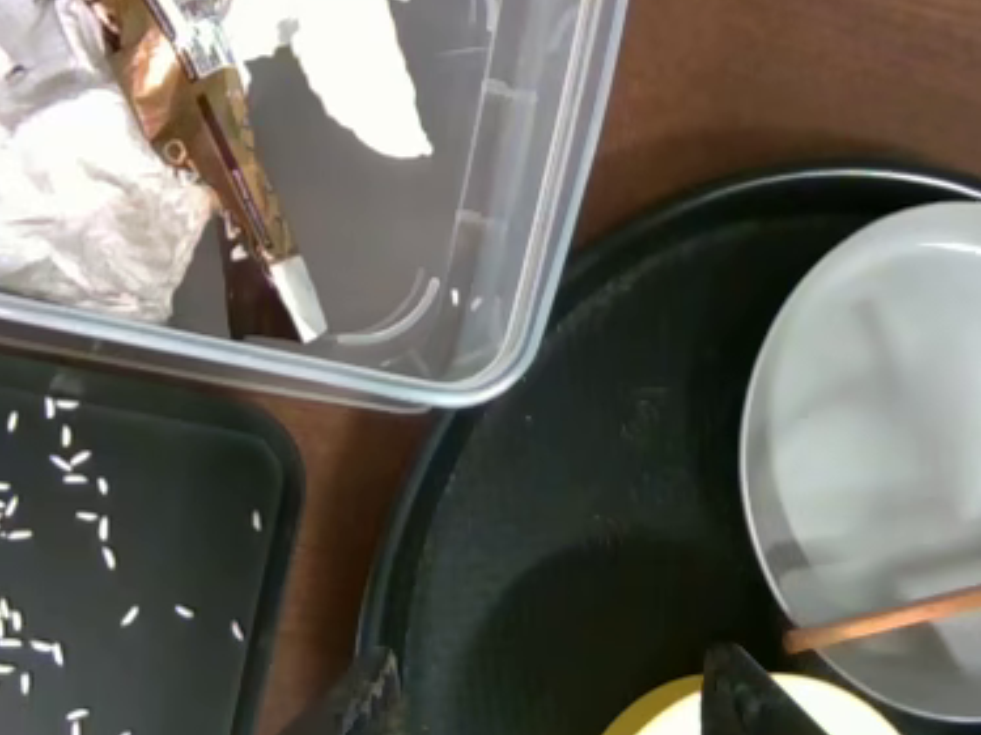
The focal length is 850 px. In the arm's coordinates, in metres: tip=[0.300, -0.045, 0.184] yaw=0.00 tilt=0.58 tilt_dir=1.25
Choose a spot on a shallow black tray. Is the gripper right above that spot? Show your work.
Shallow black tray: at (566, 574)
Going straight down, the gripper lands at: (437, 542)
Offset right in the image ~ 0.044 m
Offset up in the image ~ -0.012 m
Image right, in the arm's axes = (cos(yaw), sin(yaw)) = (cos(0.00), sin(0.00)) = (1.000, 0.000)
Image up, in the arm's axes = (-sin(yaw), cos(yaw)) = (0.000, 1.000)
Move = offset right * image right + offset up * image up = 0.044 * (1.000, 0.000) + (-0.012) * (0.000, 1.000) = (0.044, -0.012) m
New position = tip + move = (0.300, -0.045) + (0.044, -0.012) = (0.344, -0.057) m
Length of the move = sqrt(0.044**2 + (-0.012)**2) = 0.046 m
Lined up (within 0.02 m)? 0.046 >= 0.02, so no
